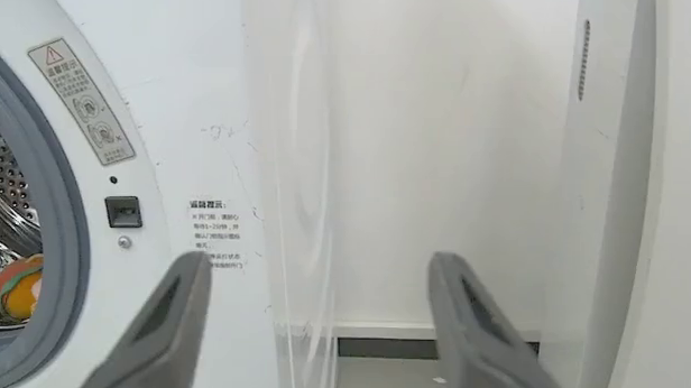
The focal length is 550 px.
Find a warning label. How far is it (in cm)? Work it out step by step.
Location: (55, 58)
Edges: (44, 44), (122, 159)
Size in the image = √((122 - 44)² + (159 - 44)²) = 139 px
Real size ≈ 8.2 cm
Distance from the camera = focal length · real size / size in the image = 550 · 8.2 / 139 = 32.4 cm
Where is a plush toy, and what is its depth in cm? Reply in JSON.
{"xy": [20, 279], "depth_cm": 62.4}
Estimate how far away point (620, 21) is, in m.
0.472
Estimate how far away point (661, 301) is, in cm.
49.5
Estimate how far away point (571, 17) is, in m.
0.738
